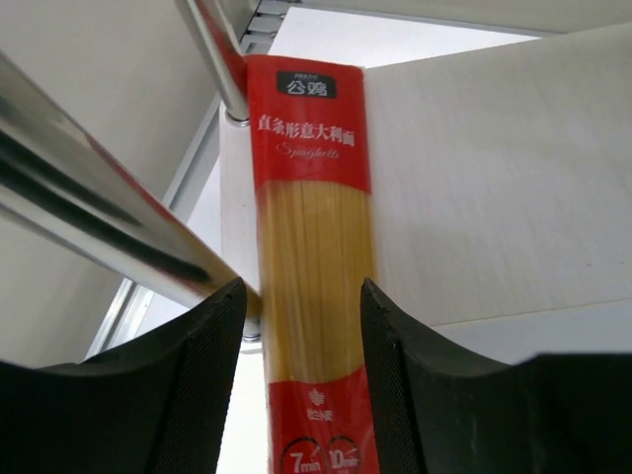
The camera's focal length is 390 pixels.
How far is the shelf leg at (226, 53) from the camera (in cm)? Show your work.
Real size ≈ 2.3 cm
Opposite edges: (206, 63), (239, 47)
Size in the image = √((239 - 206)² + (63 - 47)²) = 37 px
Distance = focal length × real size / size in the image = 390 × 2.3 / 37 = 24.2 cm
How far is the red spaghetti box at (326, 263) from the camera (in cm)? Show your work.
Real size ≈ 6.7 cm
Opposite edges: (259, 268), (374, 261)
Size in the image = √((374 - 259)² + (268 - 261)²) = 115 px
Distance = focal length × real size / size in the image = 390 × 6.7 / 115 = 22.7 cm
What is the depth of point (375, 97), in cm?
28.6
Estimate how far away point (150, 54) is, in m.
0.342
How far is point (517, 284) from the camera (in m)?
0.222
